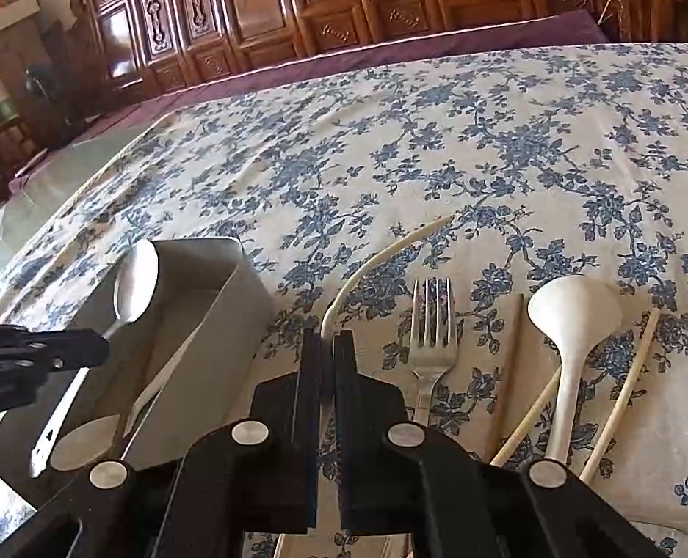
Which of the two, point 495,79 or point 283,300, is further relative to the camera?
point 495,79

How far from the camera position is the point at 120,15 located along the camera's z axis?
4.736ft

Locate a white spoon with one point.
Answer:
(572, 319)

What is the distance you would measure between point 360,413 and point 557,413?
0.145 m

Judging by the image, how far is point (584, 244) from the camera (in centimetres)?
26.7

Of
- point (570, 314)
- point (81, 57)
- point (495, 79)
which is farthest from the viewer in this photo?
point (81, 57)

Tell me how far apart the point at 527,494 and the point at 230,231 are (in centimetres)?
37.2

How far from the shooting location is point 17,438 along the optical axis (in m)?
0.223

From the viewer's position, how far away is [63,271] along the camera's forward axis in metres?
0.455

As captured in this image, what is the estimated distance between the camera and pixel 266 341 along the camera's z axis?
291 millimetres

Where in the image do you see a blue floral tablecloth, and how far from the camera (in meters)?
(550, 150), 0.352 meters

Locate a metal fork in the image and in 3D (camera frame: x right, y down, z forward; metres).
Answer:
[432,326], at (0.052, 0.028, 0.261)

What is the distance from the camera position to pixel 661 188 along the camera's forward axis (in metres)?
0.275

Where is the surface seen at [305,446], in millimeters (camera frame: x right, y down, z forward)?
(-7, 32, 81)

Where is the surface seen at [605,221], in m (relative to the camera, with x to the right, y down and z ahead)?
(0.181, -0.035, 0.274)

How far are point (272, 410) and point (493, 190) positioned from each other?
293mm

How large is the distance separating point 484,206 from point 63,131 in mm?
1921

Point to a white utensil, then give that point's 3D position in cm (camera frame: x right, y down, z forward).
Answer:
(87, 443), at (-15.8, 10.8, 23.8)

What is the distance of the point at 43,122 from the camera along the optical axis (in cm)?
156.7

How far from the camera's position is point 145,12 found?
140.3 centimetres

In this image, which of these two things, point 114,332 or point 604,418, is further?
point 114,332

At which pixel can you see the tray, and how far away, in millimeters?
[219,308], 249 millimeters
